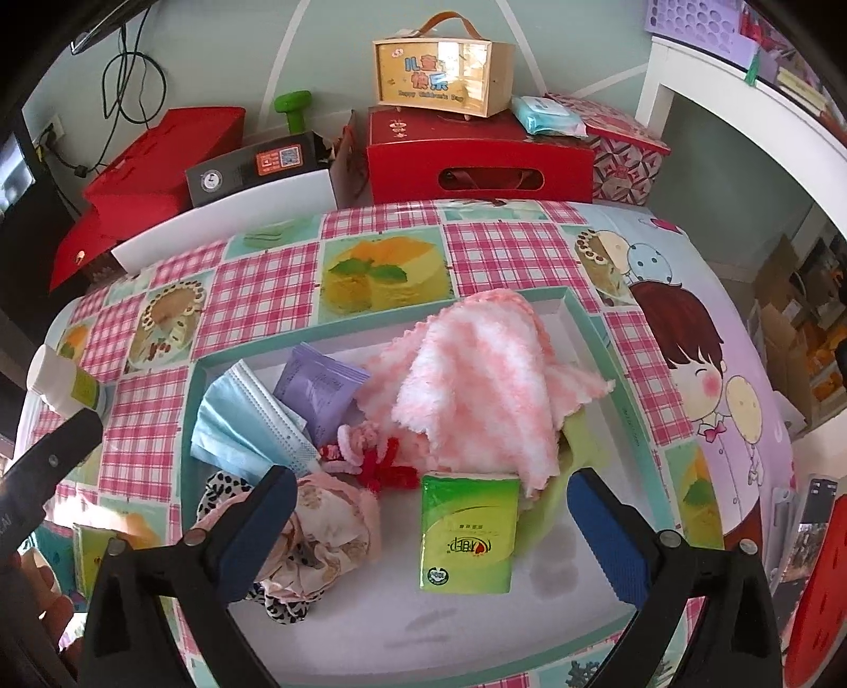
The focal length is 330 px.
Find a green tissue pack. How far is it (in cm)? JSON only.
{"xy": [469, 535], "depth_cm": 14.2}
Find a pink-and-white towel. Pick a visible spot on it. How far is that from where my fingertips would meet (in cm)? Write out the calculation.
Where the fingertips would meet: at (432, 462), depth ~ 12.9 cm
Pink-and-white towel: at (477, 376), depth ~ 17.0 cm
Ahead = object depth - fingertip depth = 17.0 - 12.9 = 4.1 cm
Right of the fingertips ~ 2.4 cm
Down from the fingertips ~ -3.5 cm
Distance = sqrt(ahead**2 + right**2 + down**2) = sqrt(4.1**2 + 2.4**2 + (-3.5)**2) = 5.9 cm
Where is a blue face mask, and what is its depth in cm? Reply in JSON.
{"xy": [239, 418], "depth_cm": 17.3}
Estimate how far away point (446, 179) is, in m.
0.381
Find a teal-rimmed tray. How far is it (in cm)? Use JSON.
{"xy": [197, 371], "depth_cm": 19.9}
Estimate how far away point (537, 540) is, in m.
0.162
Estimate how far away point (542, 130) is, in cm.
35.5
